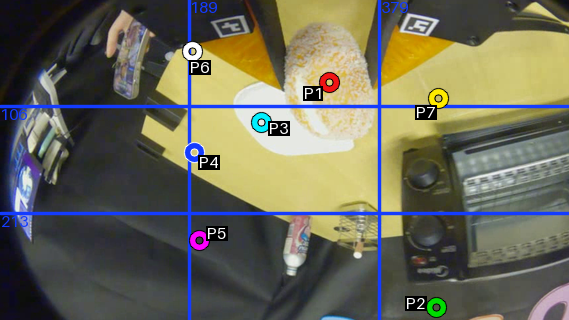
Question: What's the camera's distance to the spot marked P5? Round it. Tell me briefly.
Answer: About 31 inches from the camera.

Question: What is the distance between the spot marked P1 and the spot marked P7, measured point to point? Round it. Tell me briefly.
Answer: Best guess: 6 inches.

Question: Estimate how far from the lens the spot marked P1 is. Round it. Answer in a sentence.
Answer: The camera is 4 inches from the spot marked P1.

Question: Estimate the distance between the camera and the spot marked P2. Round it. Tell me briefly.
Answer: Around 14 inches.

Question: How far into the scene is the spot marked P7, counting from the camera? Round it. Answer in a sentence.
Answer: The depth is 7 inches.

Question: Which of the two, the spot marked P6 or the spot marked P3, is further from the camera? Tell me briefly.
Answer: the spot marked P3

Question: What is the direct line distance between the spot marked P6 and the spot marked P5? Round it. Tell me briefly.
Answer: Around 32 inches.

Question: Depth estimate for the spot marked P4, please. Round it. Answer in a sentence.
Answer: I'd estimate 17 inches.

